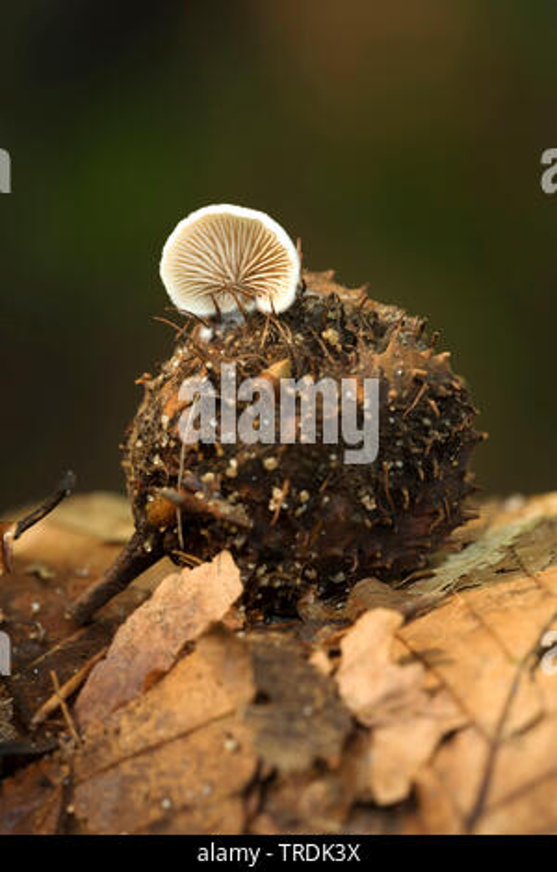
Tip to tip, the spiky beechnut husk at (299, 481) measures about 2.9 cm.
The spiky beechnut husk at (299, 481) has a width of 1.9 cm.
